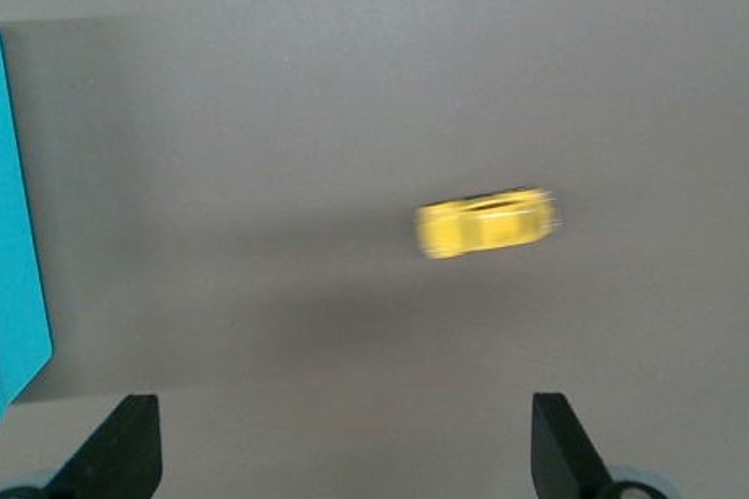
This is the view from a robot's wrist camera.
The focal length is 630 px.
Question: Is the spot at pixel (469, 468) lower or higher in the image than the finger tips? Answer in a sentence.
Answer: The spot at pixel (469, 468) is lower in the image.

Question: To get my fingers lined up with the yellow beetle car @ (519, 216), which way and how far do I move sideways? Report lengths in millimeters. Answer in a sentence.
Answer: The left/right gap between the gripper fingers and the yellow beetle car @ (519, 216) measures 119 millimeters right.

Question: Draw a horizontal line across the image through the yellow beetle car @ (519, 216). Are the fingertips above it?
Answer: No.

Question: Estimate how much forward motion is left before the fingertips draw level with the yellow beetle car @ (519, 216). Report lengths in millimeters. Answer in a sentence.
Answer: The remaining forward travel before the fingers are even with the yellow beetle car @ (519, 216) is 363 millimeters.

